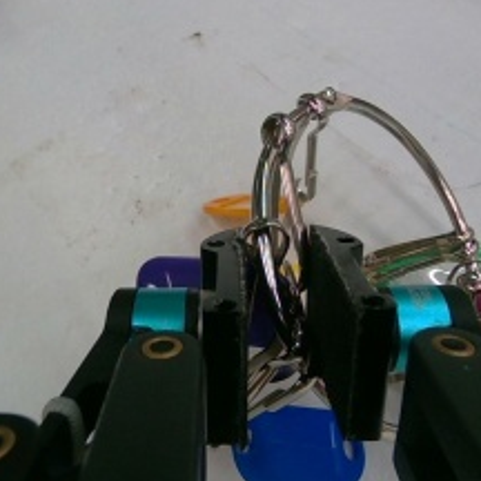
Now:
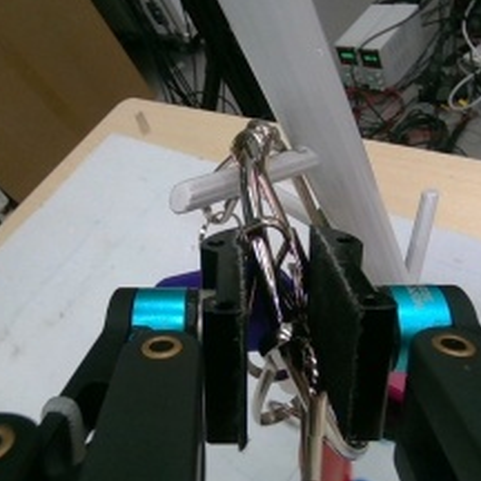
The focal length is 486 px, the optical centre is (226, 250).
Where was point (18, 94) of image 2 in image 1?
out of view
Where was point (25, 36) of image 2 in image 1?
out of view
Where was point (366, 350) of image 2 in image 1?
on the gripper
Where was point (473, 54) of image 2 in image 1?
out of view
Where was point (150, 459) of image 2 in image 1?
on the gripper
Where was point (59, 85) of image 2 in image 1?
out of view
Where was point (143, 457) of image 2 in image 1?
on the gripper
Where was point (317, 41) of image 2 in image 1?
out of view
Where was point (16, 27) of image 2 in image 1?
out of view
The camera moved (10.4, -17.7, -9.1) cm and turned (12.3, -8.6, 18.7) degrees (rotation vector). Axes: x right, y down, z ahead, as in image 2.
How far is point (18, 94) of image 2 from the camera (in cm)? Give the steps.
Match in image 1: out of view, so can't triangulate
Depth ≈ 175.9 cm
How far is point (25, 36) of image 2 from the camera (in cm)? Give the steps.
Match in image 1: out of view, so can't triangulate
Depth ≈ 169.0 cm
